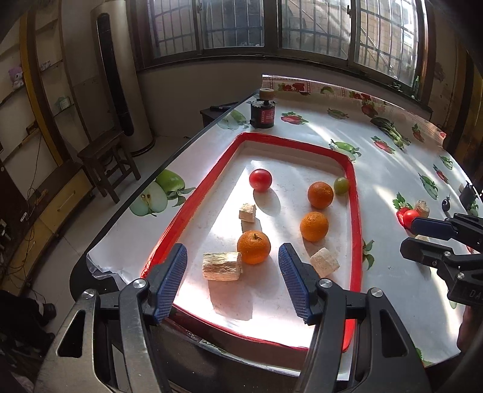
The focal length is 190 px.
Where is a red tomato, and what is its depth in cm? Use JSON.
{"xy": [260, 179], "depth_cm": 24.9}
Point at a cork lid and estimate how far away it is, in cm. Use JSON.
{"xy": [267, 93], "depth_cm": 35.9}
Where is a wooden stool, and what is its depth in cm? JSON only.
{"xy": [103, 144], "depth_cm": 112.3}
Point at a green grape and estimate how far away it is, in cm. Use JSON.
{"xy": [341, 184], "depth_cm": 24.3}
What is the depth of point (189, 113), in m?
1.679
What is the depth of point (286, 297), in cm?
16.2
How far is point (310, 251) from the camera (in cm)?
19.7
